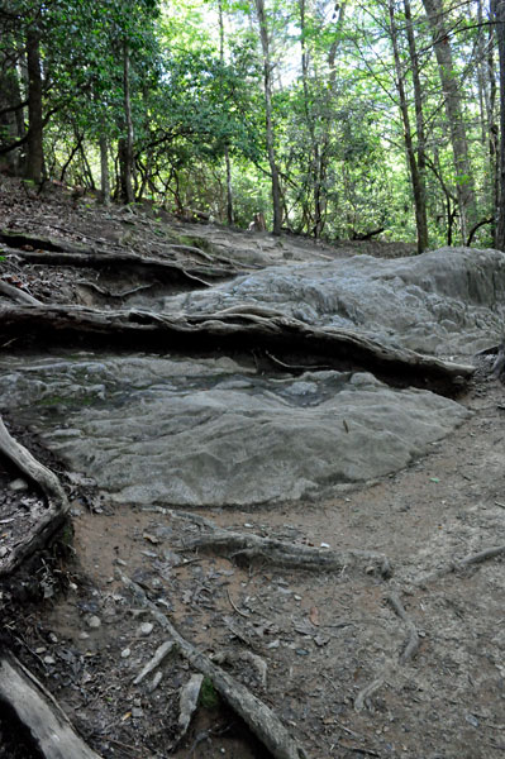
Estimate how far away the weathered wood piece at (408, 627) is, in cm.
278.3
